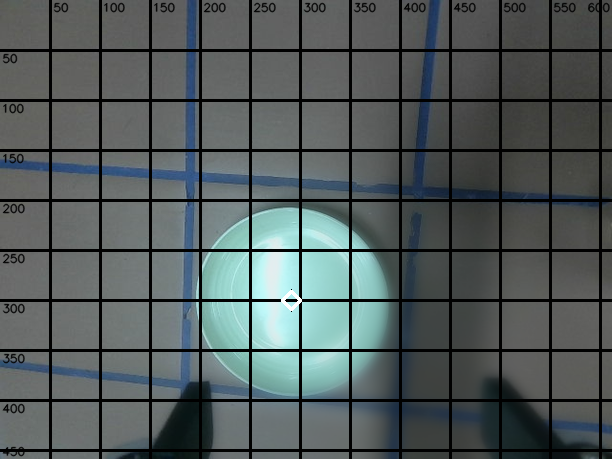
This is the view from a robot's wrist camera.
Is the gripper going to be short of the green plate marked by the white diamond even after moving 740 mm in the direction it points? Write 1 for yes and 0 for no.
0
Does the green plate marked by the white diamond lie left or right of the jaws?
left
